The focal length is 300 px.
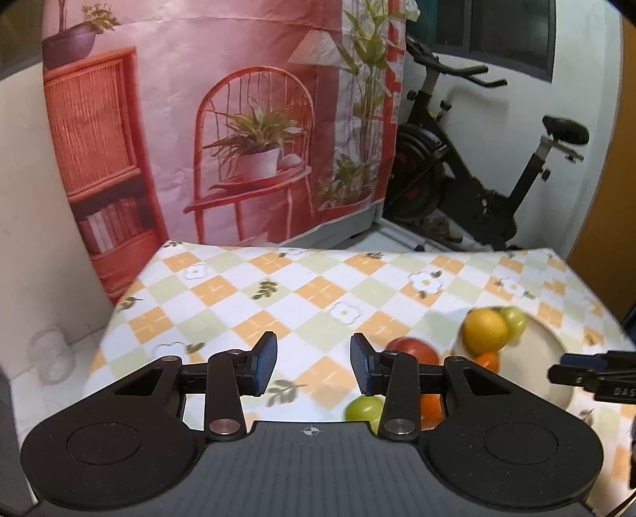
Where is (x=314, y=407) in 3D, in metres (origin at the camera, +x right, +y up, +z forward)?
(0.003, -0.146, 0.291)

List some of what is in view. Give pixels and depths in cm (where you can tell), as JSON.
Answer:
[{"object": "green fruit", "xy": [364, 407], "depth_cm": 24.9}, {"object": "red apple", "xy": [413, 350]}, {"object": "plate", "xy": [545, 346], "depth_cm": 32.8}, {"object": "table", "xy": [247, 302], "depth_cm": 41.5}, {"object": "pink printed backdrop", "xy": [239, 119], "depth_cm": 70.1}, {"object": "exercise bike", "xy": [465, 195], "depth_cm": 118.4}]

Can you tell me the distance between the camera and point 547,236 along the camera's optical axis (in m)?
1.158

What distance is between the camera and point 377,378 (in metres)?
0.105

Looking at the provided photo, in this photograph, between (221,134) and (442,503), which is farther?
(221,134)

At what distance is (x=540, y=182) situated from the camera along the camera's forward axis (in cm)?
108.9

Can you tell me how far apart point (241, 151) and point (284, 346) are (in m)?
0.604

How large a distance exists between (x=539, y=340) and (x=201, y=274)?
0.541 meters

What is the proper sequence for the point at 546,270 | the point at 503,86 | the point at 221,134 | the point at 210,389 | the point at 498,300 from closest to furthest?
the point at 210,389 → the point at 498,300 → the point at 546,270 → the point at 221,134 → the point at 503,86

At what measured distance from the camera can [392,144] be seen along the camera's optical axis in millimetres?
1216

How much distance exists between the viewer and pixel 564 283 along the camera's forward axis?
0.460 m

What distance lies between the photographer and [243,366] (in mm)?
106

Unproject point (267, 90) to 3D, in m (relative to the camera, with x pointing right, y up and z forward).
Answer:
(-0.122, 0.492, 0.708)

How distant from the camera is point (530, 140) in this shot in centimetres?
103.0

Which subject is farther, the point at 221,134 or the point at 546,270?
the point at 221,134

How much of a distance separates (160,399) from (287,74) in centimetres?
88.2

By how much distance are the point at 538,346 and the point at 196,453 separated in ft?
1.521

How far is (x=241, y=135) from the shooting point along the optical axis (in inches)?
28.90
